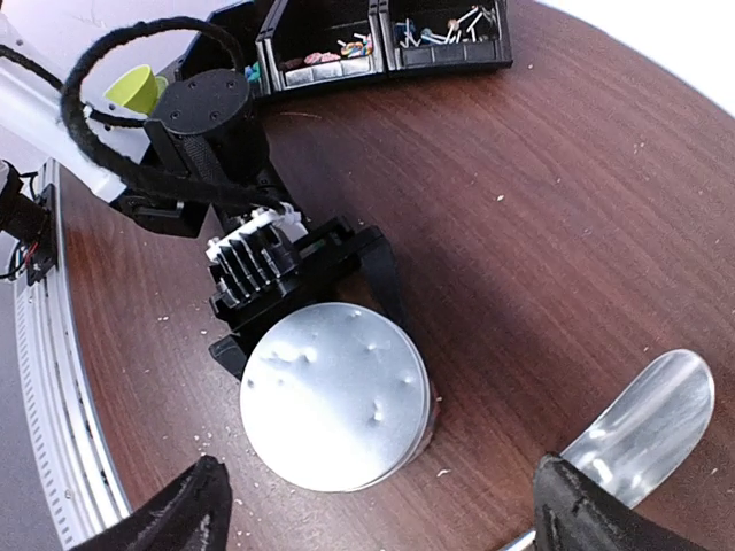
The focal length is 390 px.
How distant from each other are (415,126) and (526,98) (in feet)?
0.376

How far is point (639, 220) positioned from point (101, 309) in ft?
1.706

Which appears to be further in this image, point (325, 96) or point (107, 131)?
point (325, 96)

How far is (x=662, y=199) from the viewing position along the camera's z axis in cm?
25.8

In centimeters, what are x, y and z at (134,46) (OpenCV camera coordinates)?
(-42.9, -40.8, 52.7)

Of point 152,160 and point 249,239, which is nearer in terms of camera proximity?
point 249,239

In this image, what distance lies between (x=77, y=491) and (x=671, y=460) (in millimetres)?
483

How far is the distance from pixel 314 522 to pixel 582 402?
19.6 cm

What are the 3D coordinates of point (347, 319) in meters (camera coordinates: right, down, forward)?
(-0.011, 0.021, 0.172)

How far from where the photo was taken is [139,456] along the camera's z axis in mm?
273

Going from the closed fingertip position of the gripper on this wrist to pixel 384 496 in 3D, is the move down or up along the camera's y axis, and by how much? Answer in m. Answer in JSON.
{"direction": "down", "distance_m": 0.091}

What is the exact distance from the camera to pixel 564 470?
0.255 feet

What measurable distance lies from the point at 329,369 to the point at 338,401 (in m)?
0.015

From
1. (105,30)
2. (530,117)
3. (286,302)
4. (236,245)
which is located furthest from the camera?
(105,30)

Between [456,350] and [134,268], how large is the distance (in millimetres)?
331

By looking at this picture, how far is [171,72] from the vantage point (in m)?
0.534

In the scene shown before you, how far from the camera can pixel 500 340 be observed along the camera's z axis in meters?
0.250

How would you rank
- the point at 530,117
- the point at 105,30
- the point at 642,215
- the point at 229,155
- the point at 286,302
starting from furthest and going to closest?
1. the point at 105,30
2. the point at 530,117
3. the point at 642,215
4. the point at 286,302
5. the point at 229,155

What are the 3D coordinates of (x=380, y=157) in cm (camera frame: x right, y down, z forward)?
(0.7, -10.3, 33.7)

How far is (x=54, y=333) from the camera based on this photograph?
0.358 metres

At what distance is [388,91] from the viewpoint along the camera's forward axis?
14.70 inches

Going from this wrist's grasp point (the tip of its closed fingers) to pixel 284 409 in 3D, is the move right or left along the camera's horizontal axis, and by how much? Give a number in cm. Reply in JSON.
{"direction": "left", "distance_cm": 4.1}

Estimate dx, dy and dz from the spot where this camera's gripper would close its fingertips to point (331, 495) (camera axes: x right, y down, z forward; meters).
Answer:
(-0.030, 0.095, 0.140)

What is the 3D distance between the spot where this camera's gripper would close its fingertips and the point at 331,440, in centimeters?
6.4

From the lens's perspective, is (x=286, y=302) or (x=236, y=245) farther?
(x=286, y=302)

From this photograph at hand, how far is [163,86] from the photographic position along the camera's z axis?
47.5 cm

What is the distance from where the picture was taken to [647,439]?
0.158 meters
